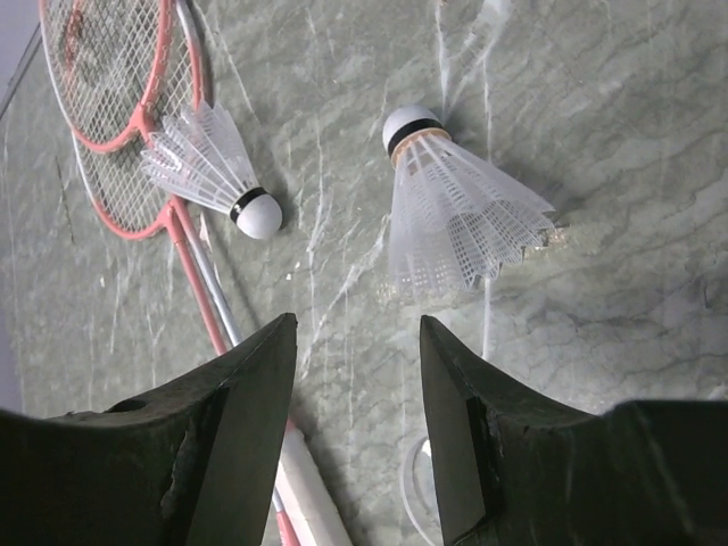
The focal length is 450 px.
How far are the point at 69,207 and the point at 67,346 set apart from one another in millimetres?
154

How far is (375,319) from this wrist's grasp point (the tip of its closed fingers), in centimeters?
8.4

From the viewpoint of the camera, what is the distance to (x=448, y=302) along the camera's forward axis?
0.676ft

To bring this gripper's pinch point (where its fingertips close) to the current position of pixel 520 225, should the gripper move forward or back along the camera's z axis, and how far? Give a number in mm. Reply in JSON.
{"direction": "forward", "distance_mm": 30}

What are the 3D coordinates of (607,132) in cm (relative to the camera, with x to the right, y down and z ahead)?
(8.6, -5.1, 16.3)

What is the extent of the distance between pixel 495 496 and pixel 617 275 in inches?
5.15

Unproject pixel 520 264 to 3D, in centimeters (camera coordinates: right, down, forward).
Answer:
(6.1, -0.3, 18.6)

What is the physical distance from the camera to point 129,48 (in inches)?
13.72

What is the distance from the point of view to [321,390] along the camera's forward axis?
0.260 meters

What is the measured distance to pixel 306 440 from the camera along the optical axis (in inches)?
10.64

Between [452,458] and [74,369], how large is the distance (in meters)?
0.525

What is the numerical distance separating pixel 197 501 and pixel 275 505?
23.3cm

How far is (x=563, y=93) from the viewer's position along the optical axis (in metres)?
0.171

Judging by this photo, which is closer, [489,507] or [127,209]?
[489,507]

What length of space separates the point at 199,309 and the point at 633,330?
0.277m

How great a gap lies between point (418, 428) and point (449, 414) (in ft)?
0.461

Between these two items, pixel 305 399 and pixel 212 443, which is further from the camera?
pixel 305 399

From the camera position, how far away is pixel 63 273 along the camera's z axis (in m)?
0.479

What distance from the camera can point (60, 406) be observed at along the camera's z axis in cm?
51.4

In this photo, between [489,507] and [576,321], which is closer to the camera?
[489,507]

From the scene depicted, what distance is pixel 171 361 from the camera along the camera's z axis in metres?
0.358

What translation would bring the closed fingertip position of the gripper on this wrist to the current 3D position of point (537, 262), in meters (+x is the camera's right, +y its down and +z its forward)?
(0.072, -0.022, 0.032)

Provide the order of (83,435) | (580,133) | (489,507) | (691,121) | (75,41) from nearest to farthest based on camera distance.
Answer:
(83,435)
(489,507)
(691,121)
(580,133)
(75,41)

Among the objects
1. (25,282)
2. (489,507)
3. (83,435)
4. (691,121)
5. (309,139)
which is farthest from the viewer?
(25,282)

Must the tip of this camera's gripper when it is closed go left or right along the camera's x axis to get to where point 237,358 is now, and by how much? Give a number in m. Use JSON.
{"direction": "left", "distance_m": 0.026}

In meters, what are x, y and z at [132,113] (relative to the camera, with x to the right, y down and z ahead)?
(-0.193, -0.126, 0.355)

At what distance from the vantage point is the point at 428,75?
8.04 inches
